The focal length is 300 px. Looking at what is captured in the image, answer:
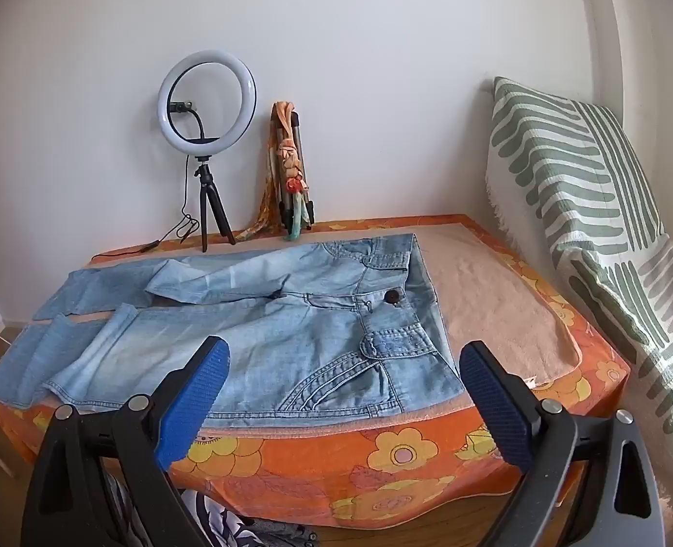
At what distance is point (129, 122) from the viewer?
1.942 ft

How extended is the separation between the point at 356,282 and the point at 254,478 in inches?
13.03

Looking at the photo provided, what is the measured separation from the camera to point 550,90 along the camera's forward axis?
2.015 ft

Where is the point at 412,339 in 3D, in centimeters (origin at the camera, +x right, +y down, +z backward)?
(9.5, 8.3, -36.4)

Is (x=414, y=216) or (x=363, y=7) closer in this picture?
(x=363, y=7)

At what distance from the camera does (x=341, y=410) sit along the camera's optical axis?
11.37 inches

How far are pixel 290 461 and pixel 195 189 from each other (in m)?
0.70

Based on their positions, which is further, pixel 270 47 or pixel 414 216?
pixel 414 216

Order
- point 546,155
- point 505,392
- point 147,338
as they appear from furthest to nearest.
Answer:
1. point 546,155
2. point 147,338
3. point 505,392

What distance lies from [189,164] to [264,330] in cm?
53.8

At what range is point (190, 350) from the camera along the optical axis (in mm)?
364

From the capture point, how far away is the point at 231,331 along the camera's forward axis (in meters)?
0.39

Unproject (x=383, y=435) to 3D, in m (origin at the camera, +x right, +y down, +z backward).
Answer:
(0.047, 0.163, -0.269)

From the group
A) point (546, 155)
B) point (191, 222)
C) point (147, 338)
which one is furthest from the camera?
point (191, 222)

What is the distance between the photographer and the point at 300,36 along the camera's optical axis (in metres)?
0.54

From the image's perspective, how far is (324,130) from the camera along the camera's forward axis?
2.208 ft

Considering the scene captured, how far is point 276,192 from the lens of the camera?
2.297 feet

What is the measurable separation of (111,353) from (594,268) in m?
0.84

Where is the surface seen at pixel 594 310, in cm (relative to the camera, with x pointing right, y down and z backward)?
(47.6, 7.6, -40.1)

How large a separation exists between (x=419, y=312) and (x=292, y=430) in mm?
235

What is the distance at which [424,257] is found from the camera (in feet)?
1.91

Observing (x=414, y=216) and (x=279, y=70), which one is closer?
(x=279, y=70)

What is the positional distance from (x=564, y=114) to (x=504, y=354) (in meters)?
0.69
